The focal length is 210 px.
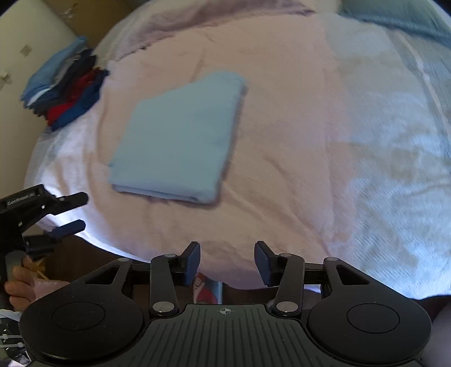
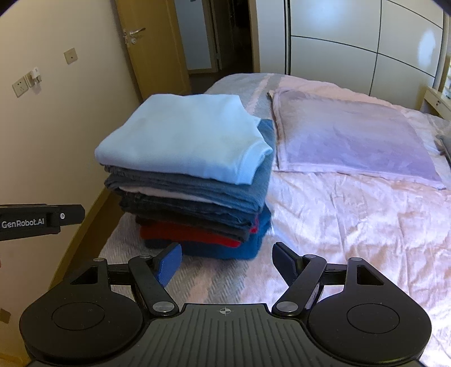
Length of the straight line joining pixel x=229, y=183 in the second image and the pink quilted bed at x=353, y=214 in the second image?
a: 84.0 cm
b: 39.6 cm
b
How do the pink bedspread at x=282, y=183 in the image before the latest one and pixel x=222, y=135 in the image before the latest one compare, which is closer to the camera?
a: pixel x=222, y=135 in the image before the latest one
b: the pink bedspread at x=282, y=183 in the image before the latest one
b
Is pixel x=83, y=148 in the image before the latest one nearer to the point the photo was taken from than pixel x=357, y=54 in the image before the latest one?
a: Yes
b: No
b
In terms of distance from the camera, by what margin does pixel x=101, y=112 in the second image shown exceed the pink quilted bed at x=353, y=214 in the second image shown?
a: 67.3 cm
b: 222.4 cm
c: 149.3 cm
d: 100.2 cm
a
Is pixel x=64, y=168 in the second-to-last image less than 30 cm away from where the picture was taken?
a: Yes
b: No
b
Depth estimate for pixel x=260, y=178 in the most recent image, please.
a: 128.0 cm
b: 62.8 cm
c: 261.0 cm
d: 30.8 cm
d
